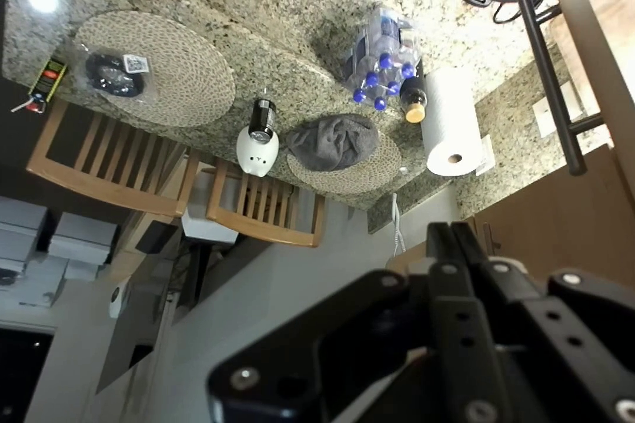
Compared with the spot now at the image centre, does the paper roll slip out of the picture later or earlier when the camera turns left? earlier
If the paper roll were pushed a little toward the left edge of the frame, would it get farther from the centre? no
